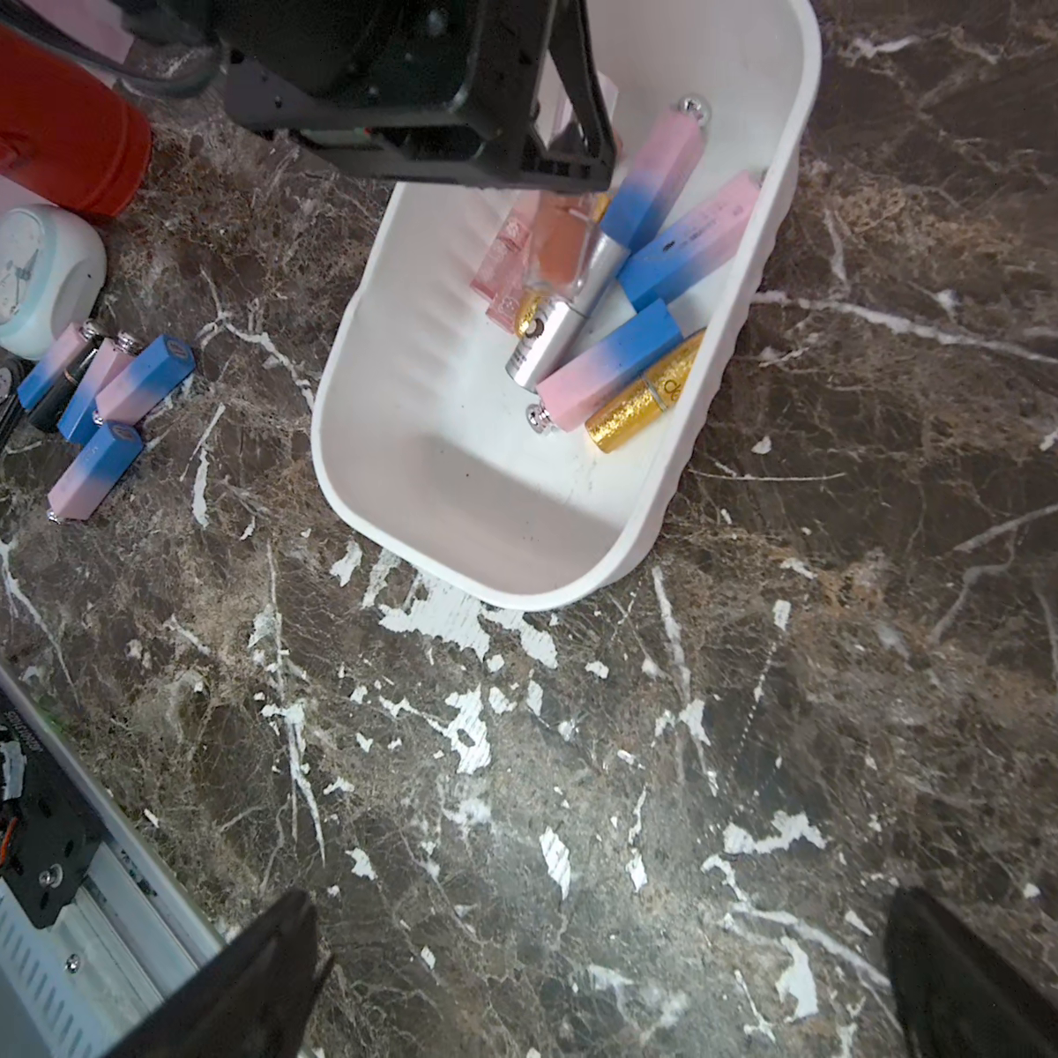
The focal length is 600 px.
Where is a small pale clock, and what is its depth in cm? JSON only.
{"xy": [39, 277], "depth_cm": 41.1}
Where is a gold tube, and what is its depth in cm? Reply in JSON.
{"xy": [644, 402], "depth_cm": 26.3}
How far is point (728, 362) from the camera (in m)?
0.272
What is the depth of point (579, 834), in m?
0.268
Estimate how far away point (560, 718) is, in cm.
27.9
